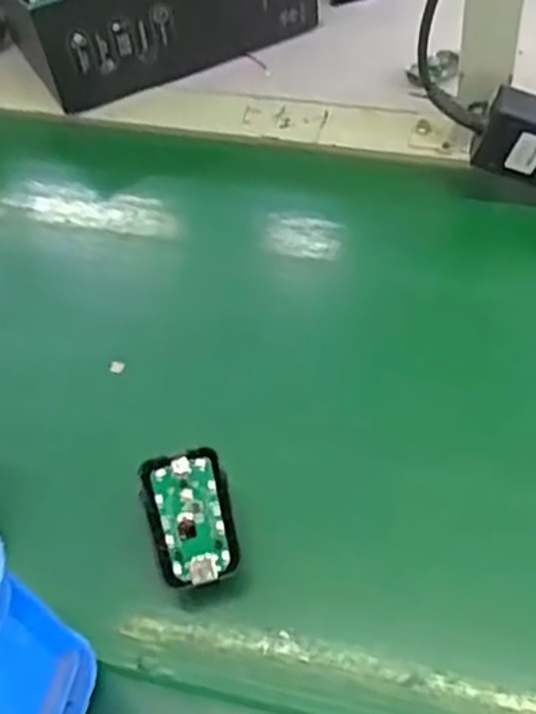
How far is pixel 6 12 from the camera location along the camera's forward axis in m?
0.764

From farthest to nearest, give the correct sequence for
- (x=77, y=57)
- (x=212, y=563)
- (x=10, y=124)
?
1. (x=10, y=124)
2. (x=77, y=57)
3. (x=212, y=563)

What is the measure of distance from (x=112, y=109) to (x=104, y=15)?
7.2 centimetres

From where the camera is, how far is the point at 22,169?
81.7cm

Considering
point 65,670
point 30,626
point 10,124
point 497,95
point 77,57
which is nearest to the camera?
point 30,626

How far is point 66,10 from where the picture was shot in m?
0.631

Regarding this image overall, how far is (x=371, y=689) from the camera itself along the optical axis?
0.389m

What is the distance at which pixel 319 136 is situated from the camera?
2.105 ft

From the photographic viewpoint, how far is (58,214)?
2.042 ft

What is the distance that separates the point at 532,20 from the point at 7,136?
501 mm

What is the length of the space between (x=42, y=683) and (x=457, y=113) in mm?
422

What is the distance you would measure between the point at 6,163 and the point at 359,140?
0.366 meters

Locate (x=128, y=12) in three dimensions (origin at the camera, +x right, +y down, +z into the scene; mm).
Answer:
(-108, -269, 651)

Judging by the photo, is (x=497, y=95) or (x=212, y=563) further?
(x=497, y=95)

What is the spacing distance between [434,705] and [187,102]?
503 mm

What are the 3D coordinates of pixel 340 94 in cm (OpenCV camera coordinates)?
(6.0, -21.5, 67.1)

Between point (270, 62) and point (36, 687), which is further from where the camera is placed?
point (270, 62)

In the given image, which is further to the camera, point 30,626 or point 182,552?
point 182,552

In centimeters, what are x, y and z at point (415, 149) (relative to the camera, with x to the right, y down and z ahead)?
(11.3, -15.9, 62.1)

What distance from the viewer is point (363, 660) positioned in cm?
40.0

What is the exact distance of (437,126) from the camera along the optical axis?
62.3cm

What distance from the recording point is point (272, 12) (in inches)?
27.91

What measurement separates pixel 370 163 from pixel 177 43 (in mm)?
200
